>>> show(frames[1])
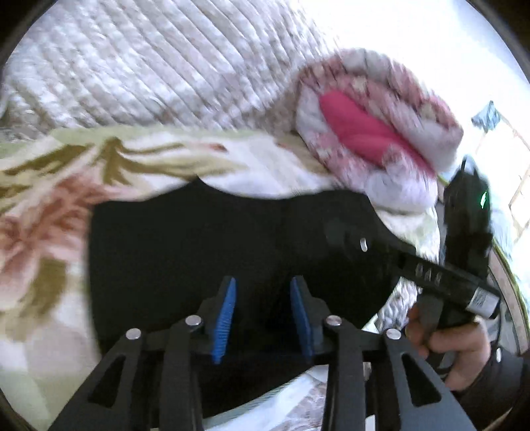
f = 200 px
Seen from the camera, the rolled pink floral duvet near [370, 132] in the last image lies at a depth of 39.6 cm.
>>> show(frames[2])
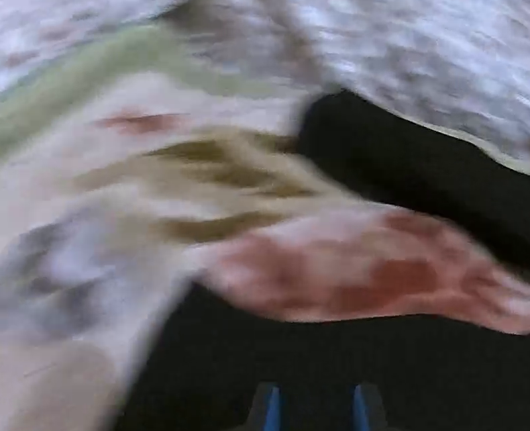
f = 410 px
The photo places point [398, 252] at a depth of 25.2 cm.
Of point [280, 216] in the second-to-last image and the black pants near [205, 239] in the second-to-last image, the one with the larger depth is point [280, 216] in the second-to-last image.
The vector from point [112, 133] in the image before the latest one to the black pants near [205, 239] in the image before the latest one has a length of 30.6 cm.
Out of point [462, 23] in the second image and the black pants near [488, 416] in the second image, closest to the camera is the black pants near [488, 416] in the second image.
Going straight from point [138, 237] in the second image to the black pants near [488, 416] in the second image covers 19.5 cm.
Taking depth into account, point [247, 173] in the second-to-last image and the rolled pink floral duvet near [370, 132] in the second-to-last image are 32.4 cm apart.
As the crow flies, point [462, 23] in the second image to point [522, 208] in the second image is 24.2 cm.
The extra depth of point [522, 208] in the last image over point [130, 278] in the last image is 9.6 cm.
